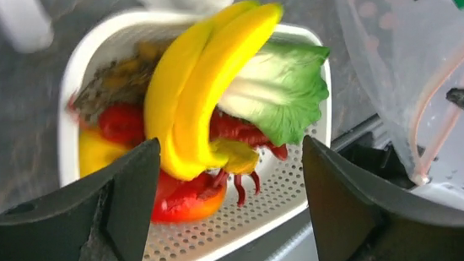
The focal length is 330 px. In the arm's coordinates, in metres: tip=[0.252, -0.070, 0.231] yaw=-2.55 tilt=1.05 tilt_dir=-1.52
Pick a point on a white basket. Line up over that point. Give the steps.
White basket: at (179, 250)
Spot straight below the gripper: (100, 119)
Gap right in the image ≈ 0.079 m
Gap up in the image ≈ -0.139 m
Image right, in the arm's axes = (cos(yaw), sin(yaw)) = (cos(-2.55), sin(-2.55)) = (-0.830, -0.558)
Image up, in the arm's axes = (-sin(yaw), cos(yaw)) = (0.558, -0.830)
Move = gap right × image right + gap up × image up = 0.079 × (-0.830, -0.558) + (-0.139) × (0.558, -0.830) = (-0.143, 0.071) m
Goal = tip + move = (0.252, -0.070) + (-0.143, 0.071) = (0.109, 0.001) m
Distance to move = √((-0.143)² + 0.071²) = 0.160 m
Lined up before moving (within 0.02 m)? 0.160 ≥ 0.02, so no
